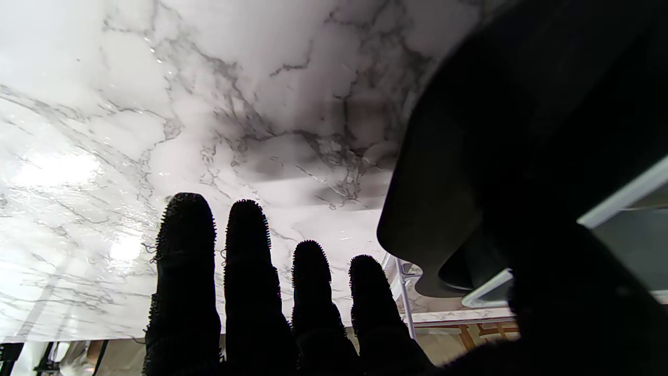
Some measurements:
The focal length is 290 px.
In terms of depth, which comes first from the camera: the point at (x=141, y=42) or the point at (x=99, y=302)?
point at (x=141, y=42)
Is the point at (x=60, y=221) nearer than 35 centimetres to the camera or not? Answer yes or no.
Yes
Depth-wise, the point at (x=350, y=137) or the point at (x=146, y=297): which comes first?
point at (x=350, y=137)
What's the depth to the point at (x=398, y=22)? Answer in centimetres. Leave out the unit.
10.3
